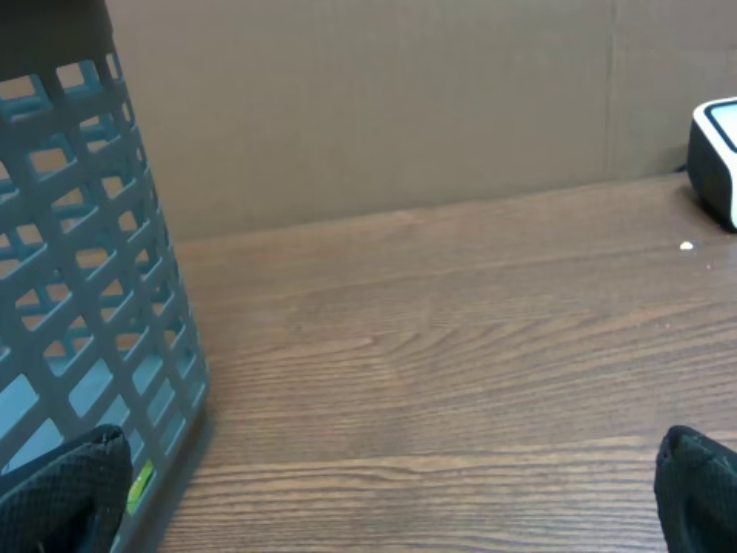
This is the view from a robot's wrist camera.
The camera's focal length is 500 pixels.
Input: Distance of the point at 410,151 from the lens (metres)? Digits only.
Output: 0.600
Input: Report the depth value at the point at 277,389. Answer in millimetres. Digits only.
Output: 379
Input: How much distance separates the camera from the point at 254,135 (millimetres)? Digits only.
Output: 618
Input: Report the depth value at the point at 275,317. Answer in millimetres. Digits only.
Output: 469
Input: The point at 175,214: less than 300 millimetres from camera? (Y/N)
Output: N
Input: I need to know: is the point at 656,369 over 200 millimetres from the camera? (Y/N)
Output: Y
